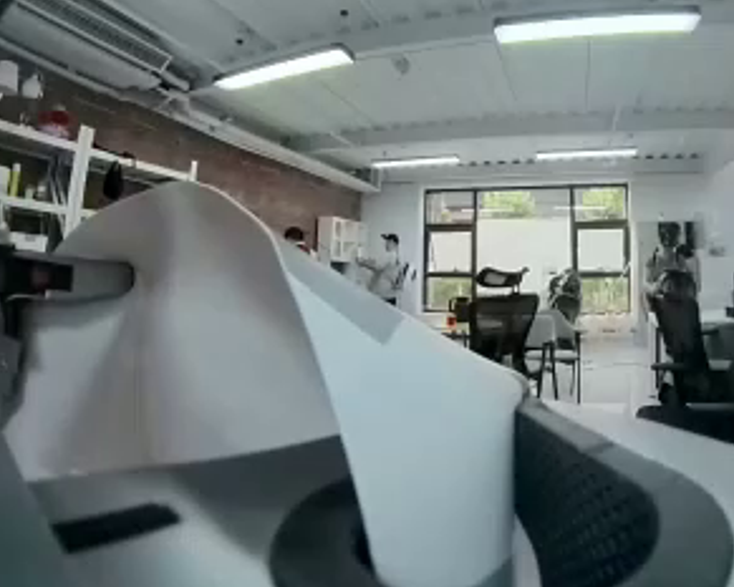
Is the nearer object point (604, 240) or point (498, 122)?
point (498, 122)

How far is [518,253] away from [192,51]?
4.30m

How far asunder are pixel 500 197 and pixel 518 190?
27.2 cm

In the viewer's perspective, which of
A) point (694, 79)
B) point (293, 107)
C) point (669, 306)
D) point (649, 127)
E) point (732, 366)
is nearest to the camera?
point (732, 366)

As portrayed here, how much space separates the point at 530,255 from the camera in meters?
4.76

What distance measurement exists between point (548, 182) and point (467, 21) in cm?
303.7

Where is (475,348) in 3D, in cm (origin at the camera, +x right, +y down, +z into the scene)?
(60.5, 33.6, 217.9)

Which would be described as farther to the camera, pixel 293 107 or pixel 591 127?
pixel 293 107

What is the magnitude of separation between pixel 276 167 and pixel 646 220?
5069 mm

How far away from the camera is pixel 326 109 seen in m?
4.06

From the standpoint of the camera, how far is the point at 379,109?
391.9cm

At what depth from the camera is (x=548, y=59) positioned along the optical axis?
240.8 centimetres

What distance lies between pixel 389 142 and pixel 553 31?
117.23 inches

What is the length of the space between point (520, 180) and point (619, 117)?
5.585 feet

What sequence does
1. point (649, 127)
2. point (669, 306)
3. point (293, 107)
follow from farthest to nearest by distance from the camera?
1. point (293, 107)
2. point (649, 127)
3. point (669, 306)

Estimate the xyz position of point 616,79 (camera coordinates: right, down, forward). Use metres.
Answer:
(2.051, -1.856, 2.444)

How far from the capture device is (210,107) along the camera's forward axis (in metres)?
4.16

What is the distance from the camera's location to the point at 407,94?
345.0 centimetres

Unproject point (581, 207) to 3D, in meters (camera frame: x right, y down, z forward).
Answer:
(2.759, -1.088, 4.356)

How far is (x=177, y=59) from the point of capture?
312.5cm

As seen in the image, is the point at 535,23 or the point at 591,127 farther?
the point at 591,127

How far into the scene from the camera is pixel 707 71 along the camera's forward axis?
193.0cm

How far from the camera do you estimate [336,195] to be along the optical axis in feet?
20.23
